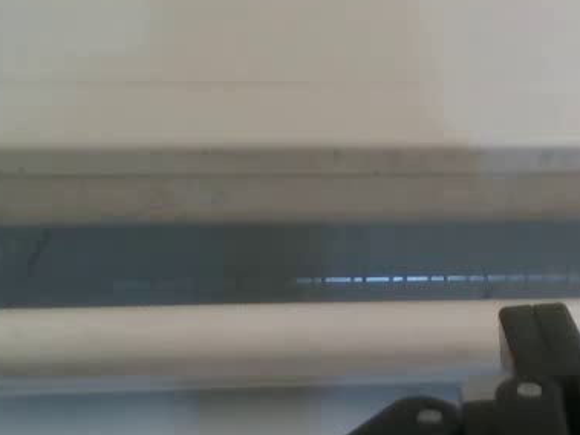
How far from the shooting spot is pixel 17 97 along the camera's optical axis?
27.9 cm

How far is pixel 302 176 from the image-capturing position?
28.4 centimetres

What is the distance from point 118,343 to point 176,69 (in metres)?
0.082

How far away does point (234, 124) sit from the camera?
0.272 meters

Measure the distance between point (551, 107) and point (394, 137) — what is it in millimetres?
50

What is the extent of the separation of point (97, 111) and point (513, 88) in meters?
0.124

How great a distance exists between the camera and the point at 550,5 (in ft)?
0.957

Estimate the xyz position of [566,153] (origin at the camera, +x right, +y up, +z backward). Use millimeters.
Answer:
(83, 19, -272)

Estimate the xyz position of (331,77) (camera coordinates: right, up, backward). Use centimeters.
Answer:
(1.2, 4.3, -27.9)

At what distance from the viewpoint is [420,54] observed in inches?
11.15

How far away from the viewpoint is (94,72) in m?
0.281

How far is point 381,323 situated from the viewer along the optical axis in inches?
10.57

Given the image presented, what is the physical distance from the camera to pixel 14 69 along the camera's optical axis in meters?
0.283

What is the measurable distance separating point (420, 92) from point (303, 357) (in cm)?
8.6

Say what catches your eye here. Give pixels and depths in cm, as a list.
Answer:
- white bar (187, 334): 26.7 cm
